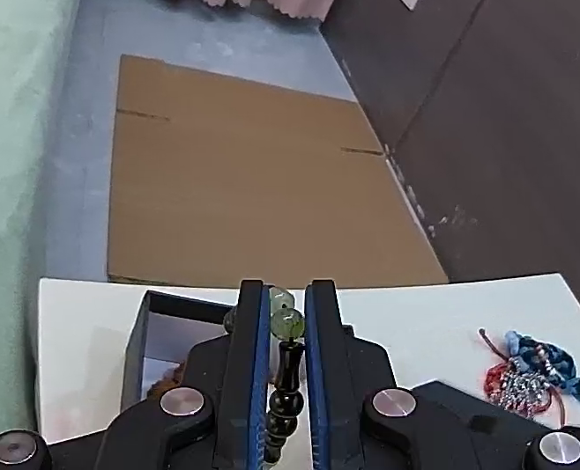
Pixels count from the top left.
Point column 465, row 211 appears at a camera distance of 43.1 in.
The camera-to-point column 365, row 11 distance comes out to 59.8 in.
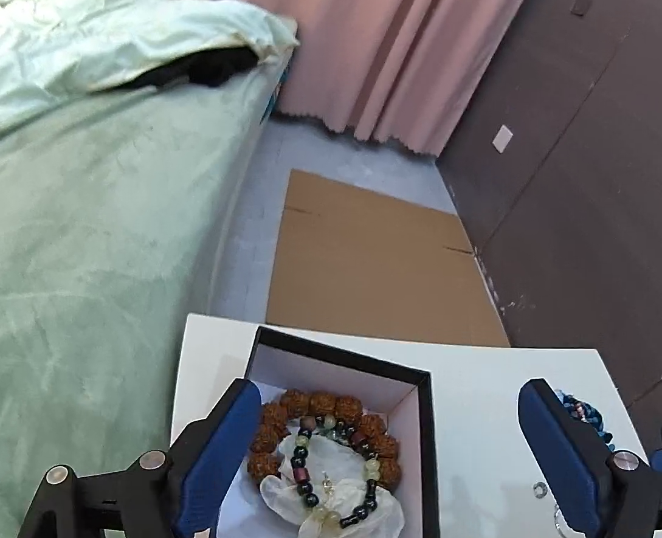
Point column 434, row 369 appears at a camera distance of 11.3 in.
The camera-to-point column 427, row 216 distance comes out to 52.9 in.
